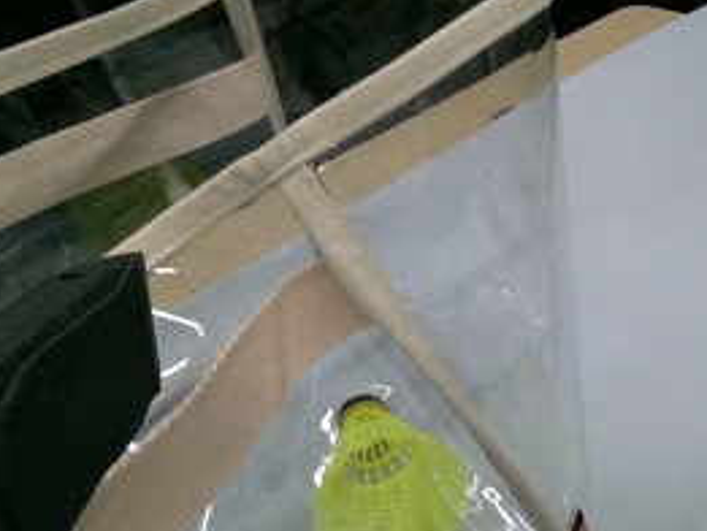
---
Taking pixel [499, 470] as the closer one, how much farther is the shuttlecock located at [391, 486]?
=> 9.3 cm
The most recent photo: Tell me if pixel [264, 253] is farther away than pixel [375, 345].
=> yes
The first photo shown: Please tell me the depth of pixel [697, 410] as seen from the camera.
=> 26.1 cm
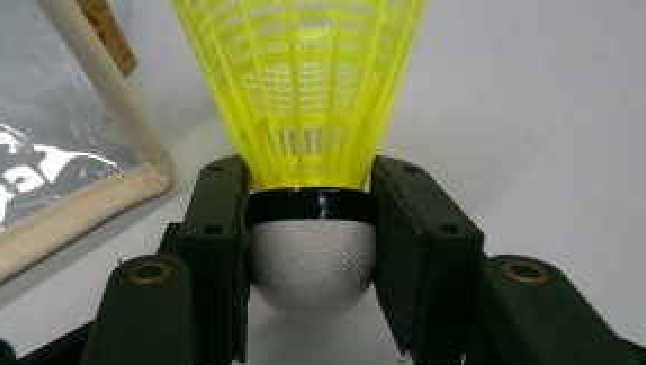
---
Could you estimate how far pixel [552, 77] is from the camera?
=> 18.2 cm
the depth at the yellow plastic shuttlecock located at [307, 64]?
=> 8.1 cm
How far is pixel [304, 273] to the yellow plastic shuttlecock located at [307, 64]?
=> 3.5 cm
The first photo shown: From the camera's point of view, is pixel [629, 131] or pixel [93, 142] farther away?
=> pixel [629, 131]
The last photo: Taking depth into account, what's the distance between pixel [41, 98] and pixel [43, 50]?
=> 2.2 cm
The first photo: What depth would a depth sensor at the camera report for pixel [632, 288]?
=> 32.1 cm
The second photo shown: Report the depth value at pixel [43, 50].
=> 16.4 cm
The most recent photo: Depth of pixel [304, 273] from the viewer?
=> 8.2 cm
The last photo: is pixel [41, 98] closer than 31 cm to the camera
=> yes
